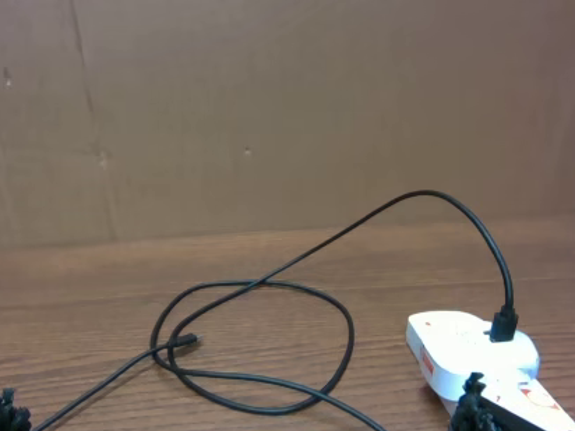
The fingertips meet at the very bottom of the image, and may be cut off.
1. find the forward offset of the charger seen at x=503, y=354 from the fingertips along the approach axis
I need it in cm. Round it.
16 cm
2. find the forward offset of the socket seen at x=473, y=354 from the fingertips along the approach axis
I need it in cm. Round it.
17 cm
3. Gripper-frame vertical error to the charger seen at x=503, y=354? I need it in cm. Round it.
down by 11 cm
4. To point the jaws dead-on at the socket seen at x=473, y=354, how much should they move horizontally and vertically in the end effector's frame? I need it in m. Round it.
right by 0.16 m, then down by 0.11 m
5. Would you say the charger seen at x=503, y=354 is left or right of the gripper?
right
